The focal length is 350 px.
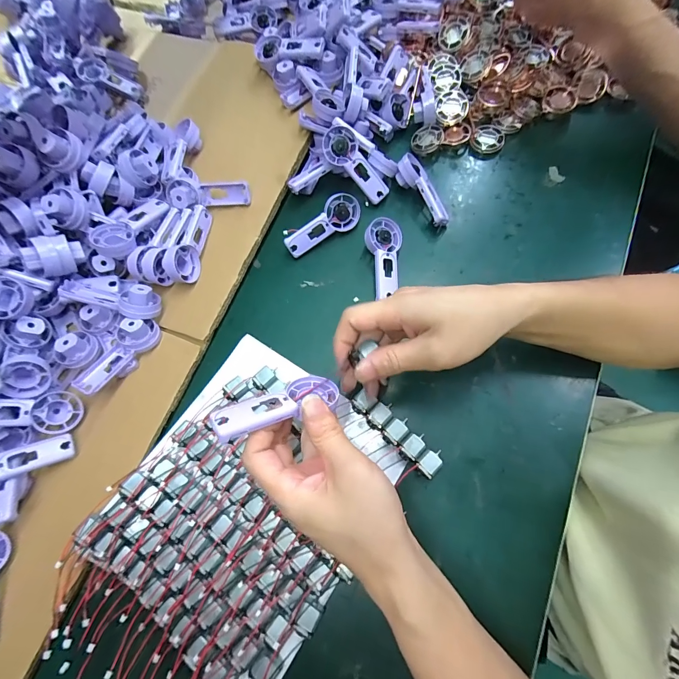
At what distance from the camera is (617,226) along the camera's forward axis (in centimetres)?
37.9

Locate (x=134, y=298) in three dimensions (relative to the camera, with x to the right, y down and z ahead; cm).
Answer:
(-20.8, -4.2, 35.4)

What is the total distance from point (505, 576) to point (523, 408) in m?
0.14

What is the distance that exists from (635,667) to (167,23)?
85.7cm

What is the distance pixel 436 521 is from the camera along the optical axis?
30.4cm

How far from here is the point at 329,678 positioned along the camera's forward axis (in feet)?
0.92

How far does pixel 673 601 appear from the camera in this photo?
204 millimetres

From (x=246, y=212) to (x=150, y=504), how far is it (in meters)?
0.32

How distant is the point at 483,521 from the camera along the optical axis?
304 mm

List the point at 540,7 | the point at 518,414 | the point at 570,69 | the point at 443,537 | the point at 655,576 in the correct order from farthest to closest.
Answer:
the point at 570,69
the point at 540,7
the point at 518,414
the point at 443,537
the point at 655,576

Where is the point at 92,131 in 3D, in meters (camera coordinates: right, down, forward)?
(-0.278, -0.233, 0.393)

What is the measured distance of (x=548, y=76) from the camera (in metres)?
0.43

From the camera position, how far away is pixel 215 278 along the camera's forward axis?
0.39 metres

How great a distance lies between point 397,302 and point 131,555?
1.036ft

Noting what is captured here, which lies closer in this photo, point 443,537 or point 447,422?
point 443,537

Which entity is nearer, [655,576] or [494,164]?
[655,576]

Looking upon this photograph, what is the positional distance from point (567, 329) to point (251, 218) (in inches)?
13.31

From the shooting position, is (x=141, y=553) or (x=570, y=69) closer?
(x=141, y=553)

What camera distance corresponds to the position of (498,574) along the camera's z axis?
285 mm

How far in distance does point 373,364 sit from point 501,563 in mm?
200

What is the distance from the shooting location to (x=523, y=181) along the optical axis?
0.41 metres

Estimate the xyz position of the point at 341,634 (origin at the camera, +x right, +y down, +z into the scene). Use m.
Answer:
(0.002, 0.242, 0.287)

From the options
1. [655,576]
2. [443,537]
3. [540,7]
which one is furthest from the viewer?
[540,7]
